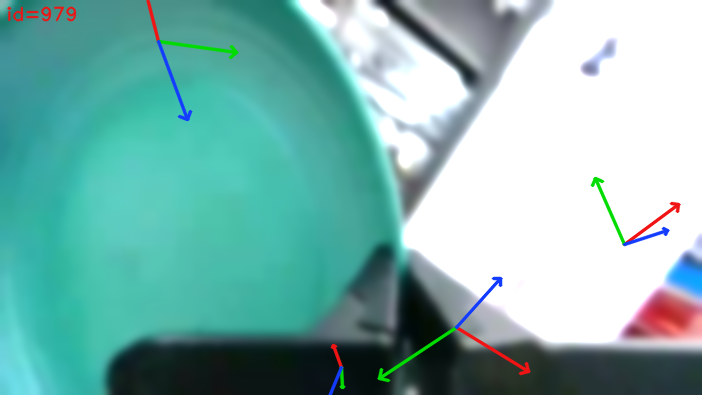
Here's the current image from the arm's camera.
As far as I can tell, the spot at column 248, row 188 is 15 centimeters from the camera.
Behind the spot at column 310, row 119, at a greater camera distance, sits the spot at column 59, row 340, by 3 centimeters.
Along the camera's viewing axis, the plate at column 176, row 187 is 15 centimeters out.
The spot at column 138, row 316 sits 16 centimeters from the camera.
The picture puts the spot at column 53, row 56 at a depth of 15 centimeters.
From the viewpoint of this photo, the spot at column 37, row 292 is 16 centimeters away.
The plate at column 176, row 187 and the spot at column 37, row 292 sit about 8 centimeters from each other.
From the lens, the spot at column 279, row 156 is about 14 centimeters away.
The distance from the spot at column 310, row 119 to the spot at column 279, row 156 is 2 centimeters.
